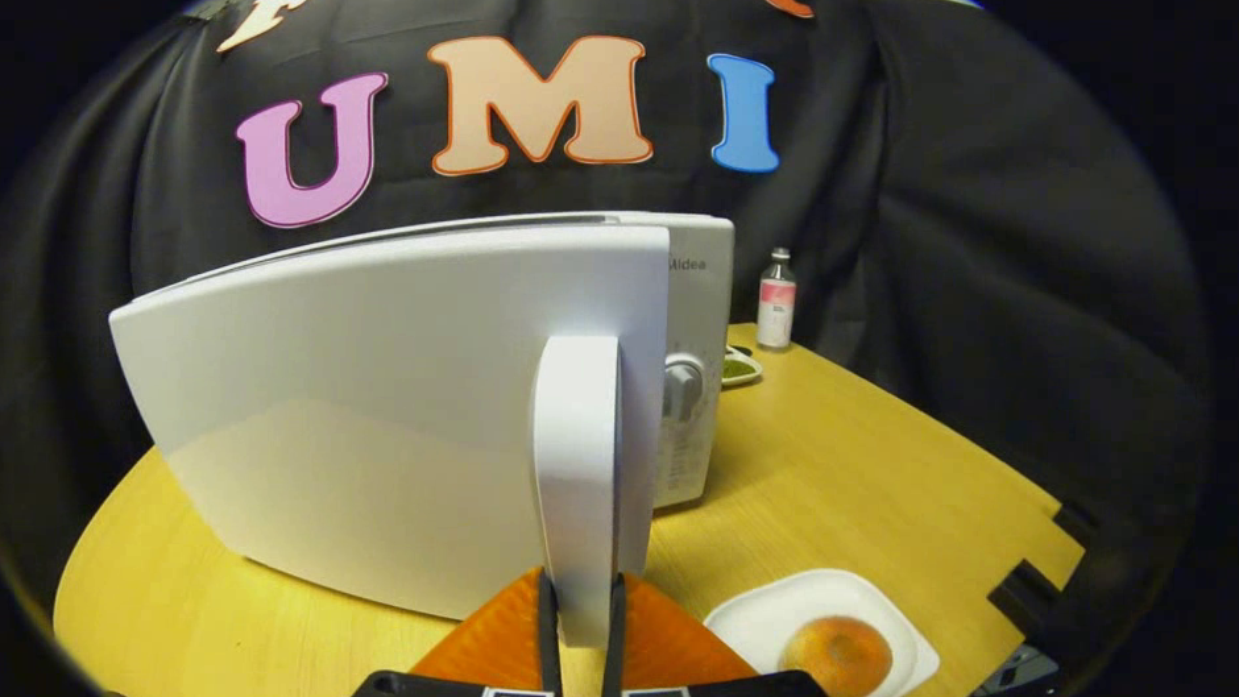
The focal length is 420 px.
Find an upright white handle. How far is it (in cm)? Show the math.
Location: (579, 468)
Edge pixels: (537, 491), (616, 491)
Size in pixels = 616 − 537 = 79 px
Real size ≈ 1.9 cm
Depth = focal length × real size / size in pixels = 420 × 1.9 / 79 = 10.1 cm
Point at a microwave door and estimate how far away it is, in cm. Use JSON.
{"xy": [385, 402], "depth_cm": 13.0}
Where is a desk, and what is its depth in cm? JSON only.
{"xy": [873, 494], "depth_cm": 31.5}
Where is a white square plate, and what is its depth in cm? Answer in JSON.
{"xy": [769, 614], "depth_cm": 22.4}
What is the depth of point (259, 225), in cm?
49.0
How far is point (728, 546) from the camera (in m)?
0.283
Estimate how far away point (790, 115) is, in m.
0.539
